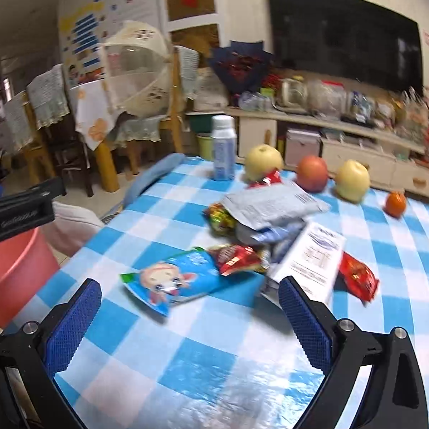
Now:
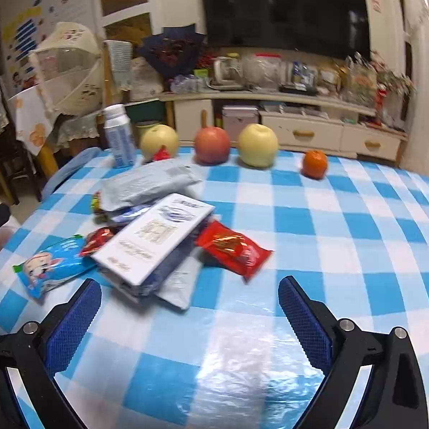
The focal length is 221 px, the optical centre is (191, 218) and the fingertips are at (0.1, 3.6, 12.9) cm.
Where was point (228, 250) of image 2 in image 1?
[355, 276]
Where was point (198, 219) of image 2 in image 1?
[340, 248]
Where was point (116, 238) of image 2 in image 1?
[287, 260]
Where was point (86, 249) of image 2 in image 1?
[230, 266]
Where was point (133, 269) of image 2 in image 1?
[314, 292]
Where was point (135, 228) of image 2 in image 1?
[299, 252]
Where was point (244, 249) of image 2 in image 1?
[368, 277]
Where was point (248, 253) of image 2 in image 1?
[370, 280]
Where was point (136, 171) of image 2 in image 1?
[263, 191]
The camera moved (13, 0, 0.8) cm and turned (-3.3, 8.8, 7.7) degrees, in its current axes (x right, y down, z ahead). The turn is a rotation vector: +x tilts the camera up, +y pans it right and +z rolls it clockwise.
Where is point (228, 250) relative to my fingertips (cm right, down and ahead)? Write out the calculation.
In image 1: (355, 276)
Lens distortion: too large to triangulate
Estimated depth: about 22.2 cm
Right of the camera = (x - centre x) * depth / focal length = (228 - 191) * 22.2 / 221 = 3.7 cm
Down from the camera = (y - centre y) * depth / focal length = (250 - 218) * 22.2 / 221 = 3.2 cm
Offset = (right, down, depth) - fingertips = (3.7, 3.2, 22.2) - (0.1, 3.6, 12.9) = (3.6, -0.4, 9.3) cm
Would closing now pinch that exact spot? no
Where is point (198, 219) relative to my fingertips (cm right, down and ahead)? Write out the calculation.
In image 1: (340, 248)
Lens distortion: too large to triangulate
Estimated depth: about 22.1 cm
Right of the camera = (x - centre x) * depth / focal length = (198 - 191) * 22.1 / 221 = 0.7 cm
Down from the camera = (y - centre y) * depth / focal length = (219 - 218) * 22.1 / 221 = 0.1 cm
Offset = (right, down, depth) - fingertips = (0.7, 0.1, 22.1) - (0.1, 3.6, 12.9) = (0.6, -3.5, 9.2) cm
Would closing now pinch that exact spot? no
